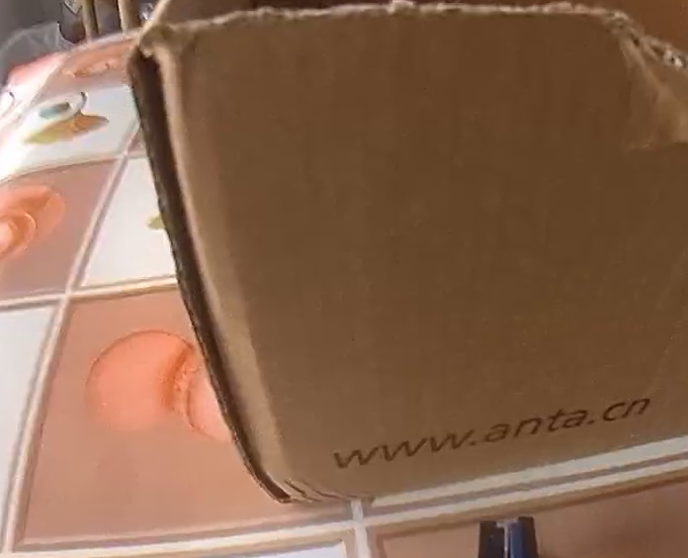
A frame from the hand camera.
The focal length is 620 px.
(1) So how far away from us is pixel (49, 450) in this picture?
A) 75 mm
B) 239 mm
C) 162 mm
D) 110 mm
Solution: C
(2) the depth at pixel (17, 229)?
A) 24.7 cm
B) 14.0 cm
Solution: A
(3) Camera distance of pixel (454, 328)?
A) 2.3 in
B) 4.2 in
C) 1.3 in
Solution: B
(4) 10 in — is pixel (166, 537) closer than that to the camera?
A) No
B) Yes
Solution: B
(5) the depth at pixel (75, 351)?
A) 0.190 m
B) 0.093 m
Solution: A
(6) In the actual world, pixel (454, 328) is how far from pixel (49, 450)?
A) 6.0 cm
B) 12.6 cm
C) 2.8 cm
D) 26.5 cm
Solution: B
